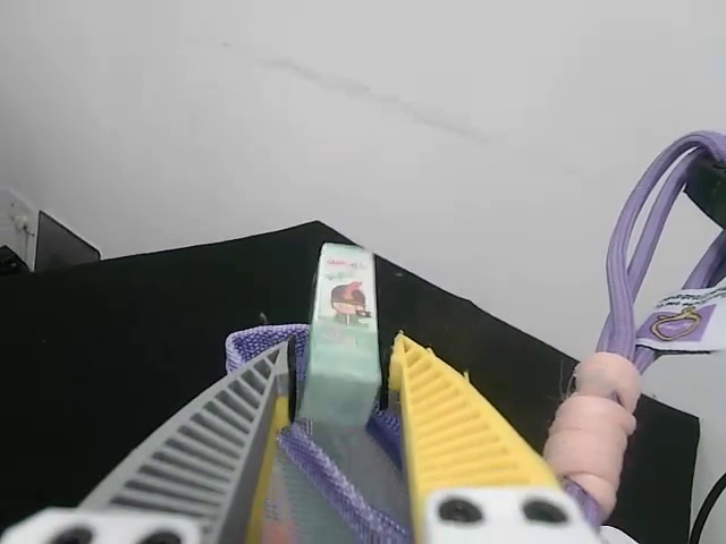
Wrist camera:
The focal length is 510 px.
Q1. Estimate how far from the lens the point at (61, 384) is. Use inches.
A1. roughly 15.7 in

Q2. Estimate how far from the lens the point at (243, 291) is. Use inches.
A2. roughly 23.6 in

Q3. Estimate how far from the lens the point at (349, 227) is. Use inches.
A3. roughly 34.1 in

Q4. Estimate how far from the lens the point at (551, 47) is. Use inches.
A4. roughly 23.3 in

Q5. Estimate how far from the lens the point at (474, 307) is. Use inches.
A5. roughly 27.8 in

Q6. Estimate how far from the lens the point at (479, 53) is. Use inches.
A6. roughly 25.7 in

